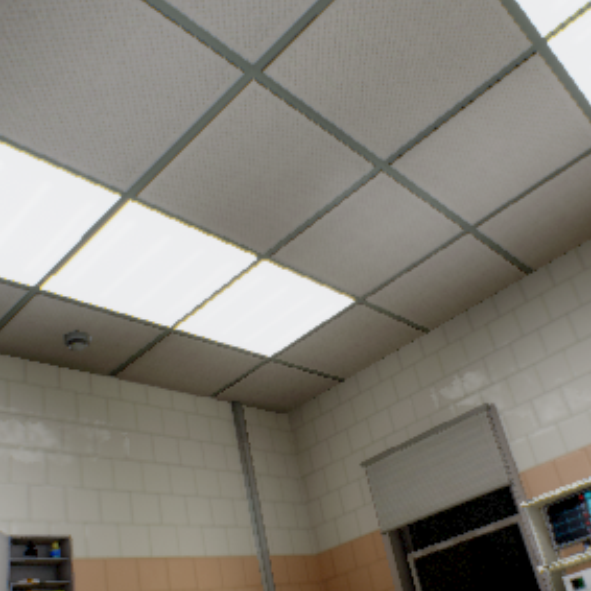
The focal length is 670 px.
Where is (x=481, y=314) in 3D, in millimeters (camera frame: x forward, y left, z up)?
(5474, -1556, -185)

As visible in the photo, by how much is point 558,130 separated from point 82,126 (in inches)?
102

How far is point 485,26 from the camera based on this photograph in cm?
326

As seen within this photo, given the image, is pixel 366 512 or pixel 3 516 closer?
pixel 3 516

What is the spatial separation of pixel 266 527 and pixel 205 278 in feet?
8.05

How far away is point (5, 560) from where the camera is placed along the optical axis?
382 cm

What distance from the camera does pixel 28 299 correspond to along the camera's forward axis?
4374 millimetres

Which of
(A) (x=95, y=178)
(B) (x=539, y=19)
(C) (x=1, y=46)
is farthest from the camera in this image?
(A) (x=95, y=178)

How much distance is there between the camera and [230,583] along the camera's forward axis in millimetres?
5084

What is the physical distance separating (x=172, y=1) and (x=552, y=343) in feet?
11.6

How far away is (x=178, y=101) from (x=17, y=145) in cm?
79

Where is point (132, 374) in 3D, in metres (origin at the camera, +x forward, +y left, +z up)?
(5.40, 1.28, -0.67)

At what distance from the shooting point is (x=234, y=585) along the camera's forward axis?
5102mm

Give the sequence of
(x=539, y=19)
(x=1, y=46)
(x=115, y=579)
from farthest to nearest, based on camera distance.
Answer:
1. (x=115, y=579)
2. (x=539, y=19)
3. (x=1, y=46)

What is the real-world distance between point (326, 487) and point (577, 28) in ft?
14.0

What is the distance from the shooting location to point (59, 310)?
4.50 m

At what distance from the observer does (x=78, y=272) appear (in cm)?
422

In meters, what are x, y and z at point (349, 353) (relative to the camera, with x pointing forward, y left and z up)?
(5.82, -0.49, -0.55)

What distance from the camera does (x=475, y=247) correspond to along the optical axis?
4.79m

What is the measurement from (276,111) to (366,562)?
3.88 meters

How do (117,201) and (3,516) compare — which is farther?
(3,516)

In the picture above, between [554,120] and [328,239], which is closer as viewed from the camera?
[554,120]

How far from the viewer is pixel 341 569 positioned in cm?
569
